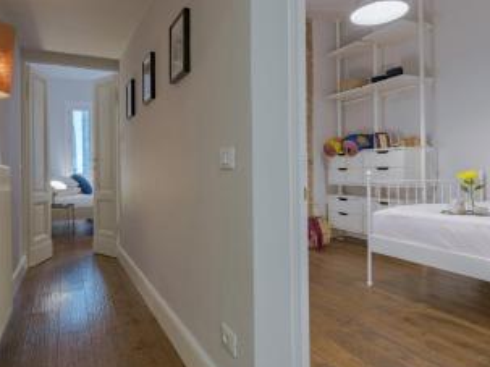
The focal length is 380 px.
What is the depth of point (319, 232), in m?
4.72
